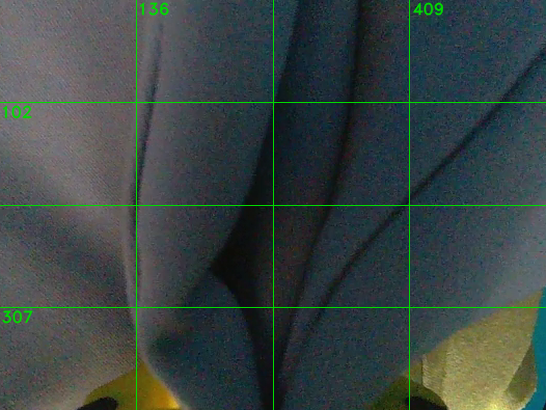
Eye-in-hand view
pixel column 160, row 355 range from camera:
3 inches.
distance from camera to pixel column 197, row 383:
3 inches.
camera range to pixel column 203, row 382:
3 inches.
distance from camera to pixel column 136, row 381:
3 inches.
